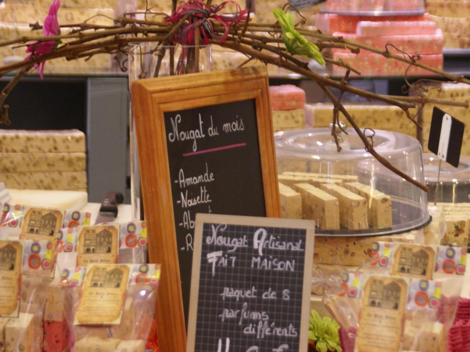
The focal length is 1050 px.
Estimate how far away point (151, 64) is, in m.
1.533
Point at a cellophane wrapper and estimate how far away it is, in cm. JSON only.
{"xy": [125, 244], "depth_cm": 144.3}
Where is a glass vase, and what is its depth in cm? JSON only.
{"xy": [158, 68], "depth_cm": 149.1}
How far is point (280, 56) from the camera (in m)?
1.500
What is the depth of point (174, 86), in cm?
146.4
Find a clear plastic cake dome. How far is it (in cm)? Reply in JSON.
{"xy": [357, 178], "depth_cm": 182.2}
